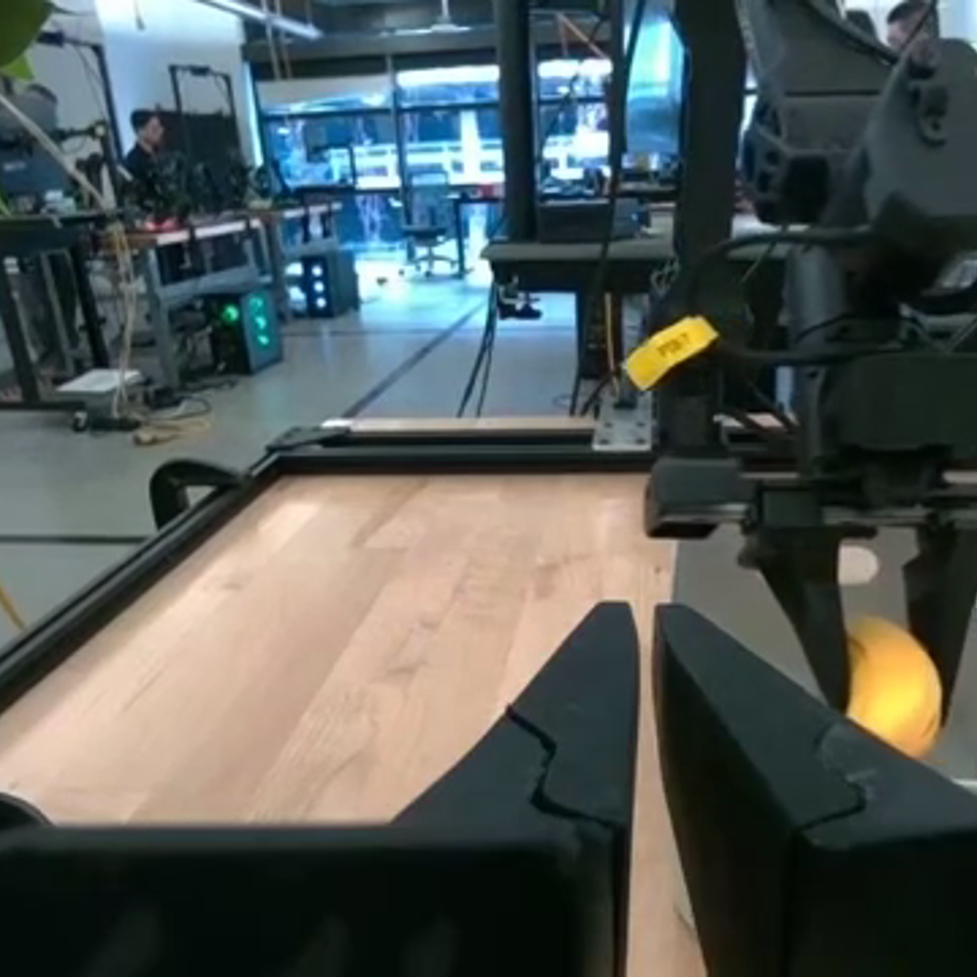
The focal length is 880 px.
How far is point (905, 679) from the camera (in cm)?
31.8
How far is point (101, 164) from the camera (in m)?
4.05
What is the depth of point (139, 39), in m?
4.43
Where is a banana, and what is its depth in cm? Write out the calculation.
Location: (896, 682)
Edges: (853, 687), (940, 687)
Span in pixels = 940 − 853 = 87 px
Real span ≈ 3.1 cm
Depth = focal length × real span / span in pixels = 880 × 3.1 / 87 = 31.4 cm
